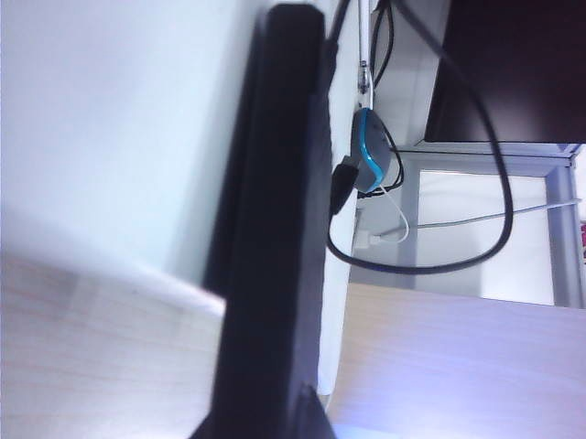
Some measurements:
Question: Find the depth of the spot at 228,58. Round it. Tell me briefly.
Answer: Around 10 centimeters.

Question: From the spot at 569,60, how far is the spot at 234,52? Round it. Tell me briefly.
Answer: Just about 51 centimeters.

Question: Under 24 centimeters from the camera, the spot at 569,60? True or false?
Answer: False.

Question: What's the distance from my viewpoint to the spot at 566,251? Round it. Tell me briefly.
Answer: Maybe 72 centimeters.

Question: Work out how far the spot at 202,214 is from the camera's viewpoint. Round it. Tell me briefly.
Answer: The depth is 9 centimeters.

Question: What is the depth value of the spot at 377,183? Round it. Tell me briefly.
Answer: Approximately 47 centimeters.

Question: Find the distance between the spot at 545,69 and the spot at 202,214. Round it. Tell me briefly.
Answer: The distance is about 53 centimeters.

Question: How far apart are the spot at 377,183 and the spot at 228,58 in real space, point to point? Round it. Tell me briefly.
Answer: That's roughly 39 centimeters.

